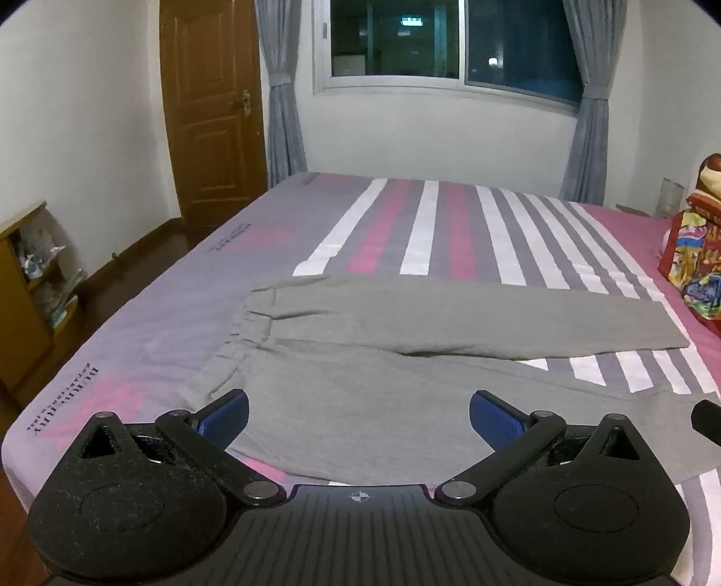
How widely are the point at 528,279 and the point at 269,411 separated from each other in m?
0.551

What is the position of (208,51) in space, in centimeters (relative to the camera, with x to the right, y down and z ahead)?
(-105.1, -178.9, 157.5)

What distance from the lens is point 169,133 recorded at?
196.3cm

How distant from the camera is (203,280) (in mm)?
618

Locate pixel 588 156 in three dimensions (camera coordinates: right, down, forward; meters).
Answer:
(1.339, -0.914, 1.461)

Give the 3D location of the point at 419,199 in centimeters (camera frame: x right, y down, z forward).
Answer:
(19.2, -36.8, 104.2)

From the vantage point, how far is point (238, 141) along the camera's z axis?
194.4 centimetres

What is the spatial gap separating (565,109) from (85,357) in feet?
7.751

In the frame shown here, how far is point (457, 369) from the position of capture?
0.416 metres

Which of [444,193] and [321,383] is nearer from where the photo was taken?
[321,383]

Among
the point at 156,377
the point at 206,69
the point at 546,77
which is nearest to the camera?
the point at 156,377

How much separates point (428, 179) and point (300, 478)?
76.32 inches

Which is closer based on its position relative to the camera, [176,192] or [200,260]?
[200,260]

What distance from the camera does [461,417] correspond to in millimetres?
355

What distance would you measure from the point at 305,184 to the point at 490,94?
1295 millimetres

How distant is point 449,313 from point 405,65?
1816 mm

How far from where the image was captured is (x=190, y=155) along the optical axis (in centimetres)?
205.2

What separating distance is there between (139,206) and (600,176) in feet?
10.330

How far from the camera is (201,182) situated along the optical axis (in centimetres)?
216.9

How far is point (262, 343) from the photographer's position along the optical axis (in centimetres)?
44.1

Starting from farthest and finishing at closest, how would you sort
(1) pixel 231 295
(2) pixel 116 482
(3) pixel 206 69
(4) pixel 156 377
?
(3) pixel 206 69, (1) pixel 231 295, (4) pixel 156 377, (2) pixel 116 482

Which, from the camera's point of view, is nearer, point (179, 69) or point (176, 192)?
point (179, 69)

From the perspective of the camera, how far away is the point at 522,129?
5.235ft
